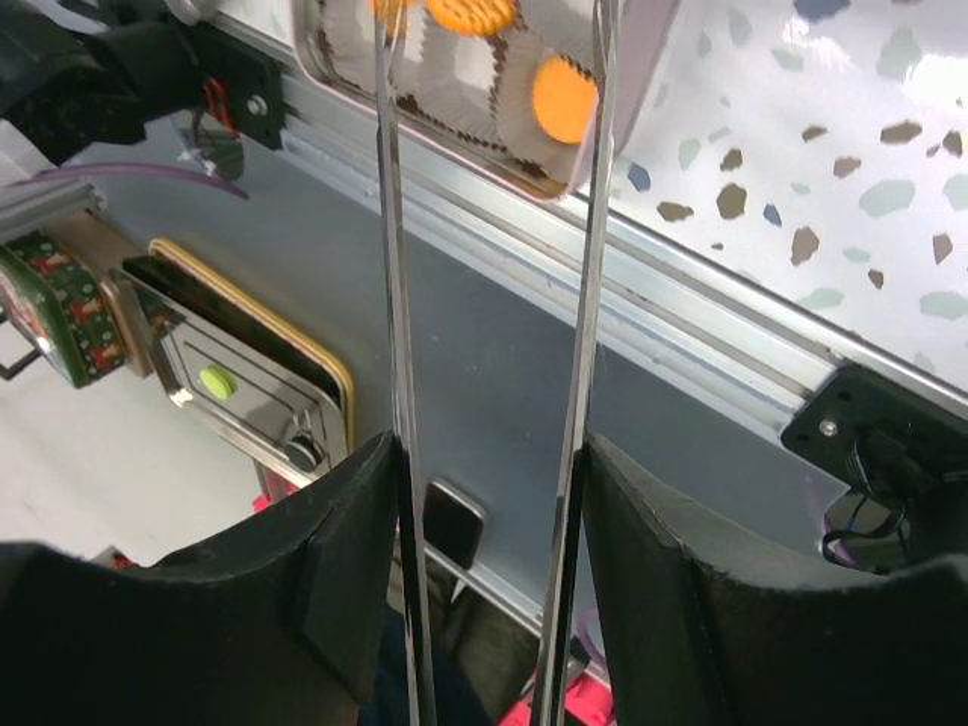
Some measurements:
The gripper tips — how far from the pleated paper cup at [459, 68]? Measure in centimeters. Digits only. 26.2
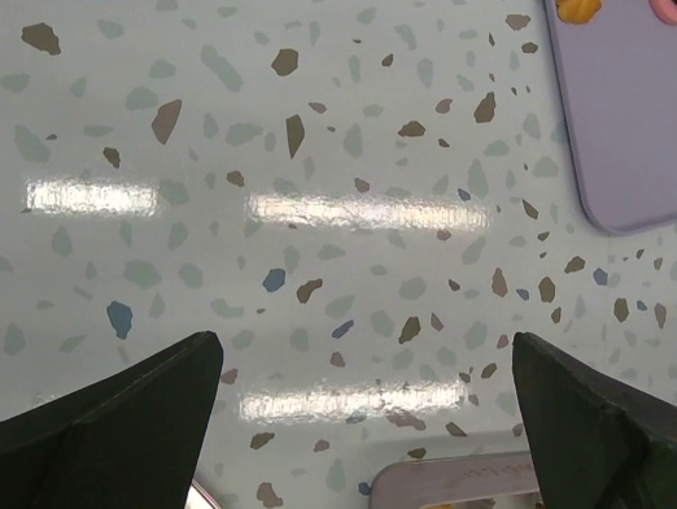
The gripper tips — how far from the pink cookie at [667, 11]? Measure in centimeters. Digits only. 39.8
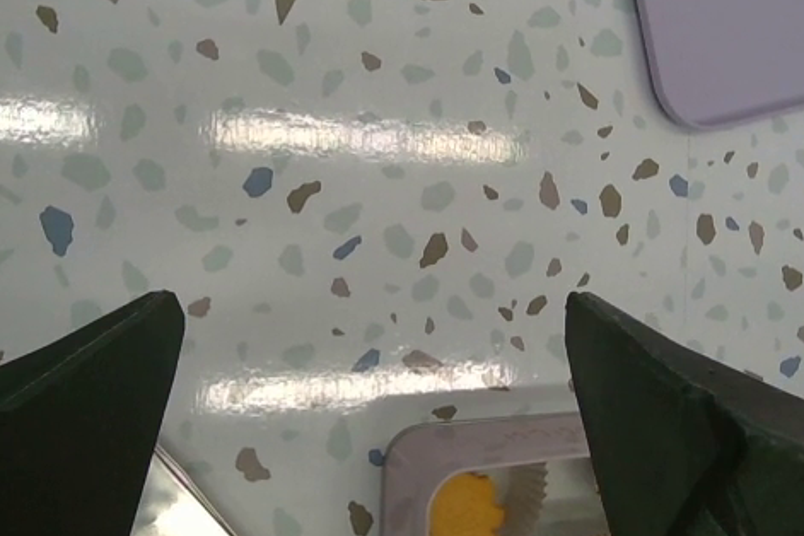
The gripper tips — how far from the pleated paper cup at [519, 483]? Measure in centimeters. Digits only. 23.1
